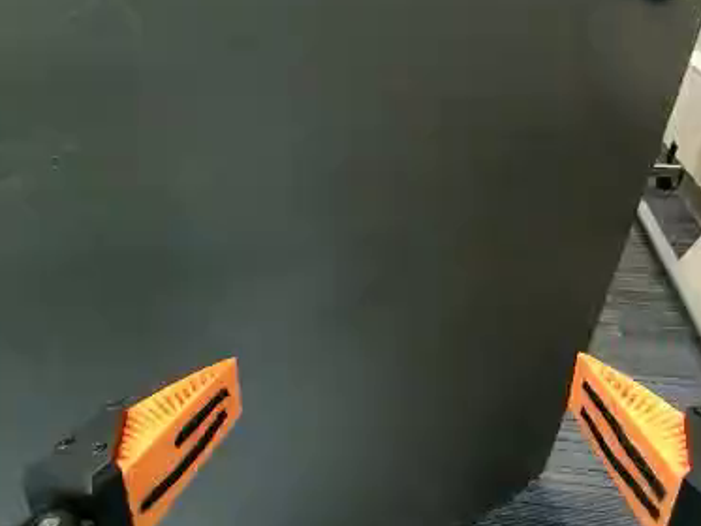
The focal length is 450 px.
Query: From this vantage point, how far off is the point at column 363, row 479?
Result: About 64.0cm.
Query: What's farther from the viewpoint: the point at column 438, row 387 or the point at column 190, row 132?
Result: The point at column 438, row 387.
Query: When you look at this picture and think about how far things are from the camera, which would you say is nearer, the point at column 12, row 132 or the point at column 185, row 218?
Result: The point at column 12, row 132, it seems.
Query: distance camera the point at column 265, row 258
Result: Approximately 38.0cm.
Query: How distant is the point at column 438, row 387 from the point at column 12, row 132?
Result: 50.9cm
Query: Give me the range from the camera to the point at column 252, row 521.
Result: It's 58.2cm away.
